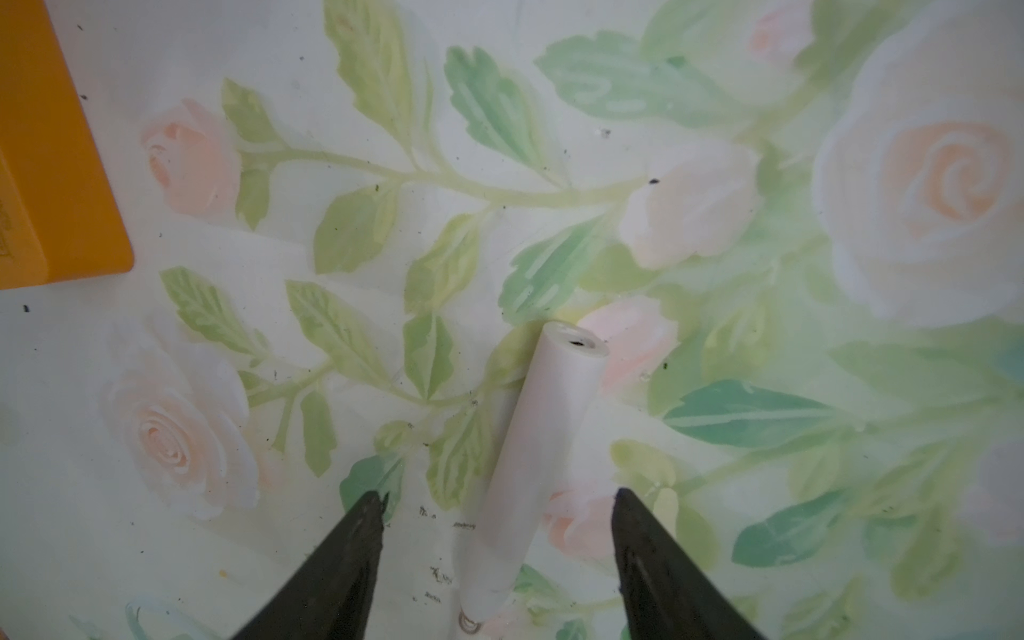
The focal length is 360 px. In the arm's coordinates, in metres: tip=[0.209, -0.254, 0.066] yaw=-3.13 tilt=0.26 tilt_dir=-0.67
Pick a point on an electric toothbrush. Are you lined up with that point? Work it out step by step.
Electric toothbrush: at (545, 432)
Going straight down, the gripper lands at: (523, 423)
Gap right in the image ≈ 0.008 m
Gap up in the image ≈ -0.001 m
Image right, in the arm's axes = (cos(yaw), sin(yaw)) = (cos(-3.13), sin(-3.13)) = (-1.000, -0.012)
Image up, in the arm's axes = (-sin(yaw), cos(yaw)) = (0.012, -1.000)
Move = gap right × image right + gap up × image up = 0.008 × (-1.000, -0.012) + (-0.001) × (0.012, -1.000) = (-0.008, 0.001) m
New position = tip + move = (0.209, -0.254) + (-0.008, 0.001) = (0.201, -0.253) m
Distance to move = √((-0.008)² + 0.001²) = 0.008 m
Lined up (within 0.02 m)? 0.008 < 0.02, so yes
